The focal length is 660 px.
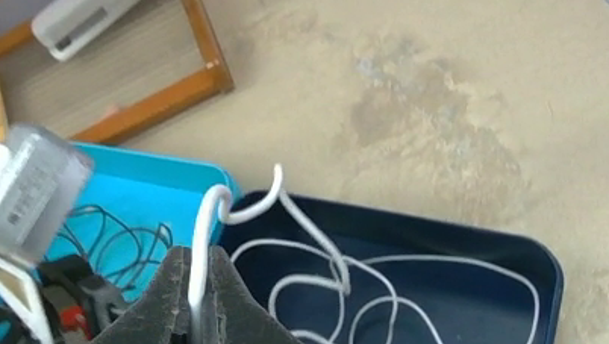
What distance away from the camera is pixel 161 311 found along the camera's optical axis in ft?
0.325

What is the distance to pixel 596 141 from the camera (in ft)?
1.385

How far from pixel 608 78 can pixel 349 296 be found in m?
0.210

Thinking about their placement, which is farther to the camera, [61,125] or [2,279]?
[61,125]

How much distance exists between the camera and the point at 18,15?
1.985 ft

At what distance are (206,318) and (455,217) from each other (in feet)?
1.113

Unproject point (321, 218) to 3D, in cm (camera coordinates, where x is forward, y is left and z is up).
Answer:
(41.1, -0.9, -2.9)

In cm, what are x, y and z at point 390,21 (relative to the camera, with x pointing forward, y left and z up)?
(51.0, -6.1, 11.2)

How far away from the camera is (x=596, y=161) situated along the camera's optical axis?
41.6 centimetres

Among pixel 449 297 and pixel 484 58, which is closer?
pixel 449 297

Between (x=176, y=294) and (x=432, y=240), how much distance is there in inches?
11.76

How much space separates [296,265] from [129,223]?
14.0 cm

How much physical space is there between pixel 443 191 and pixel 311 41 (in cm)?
16.7

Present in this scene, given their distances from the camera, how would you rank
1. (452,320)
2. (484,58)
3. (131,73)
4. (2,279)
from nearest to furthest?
(2,279) < (452,320) < (484,58) < (131,73)

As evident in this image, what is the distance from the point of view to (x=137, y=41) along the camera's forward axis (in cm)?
56.5

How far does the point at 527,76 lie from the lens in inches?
17.96

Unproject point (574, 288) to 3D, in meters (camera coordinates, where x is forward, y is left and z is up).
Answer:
(0.383, -0.145, -0.064)

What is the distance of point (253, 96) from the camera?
0.512 m

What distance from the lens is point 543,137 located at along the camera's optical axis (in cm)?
43.3

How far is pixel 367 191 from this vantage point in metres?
0.447

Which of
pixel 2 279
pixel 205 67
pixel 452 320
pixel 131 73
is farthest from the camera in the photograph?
pixel 131 73

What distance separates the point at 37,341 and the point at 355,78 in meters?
0.334

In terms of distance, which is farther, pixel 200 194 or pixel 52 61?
pixel 52 61
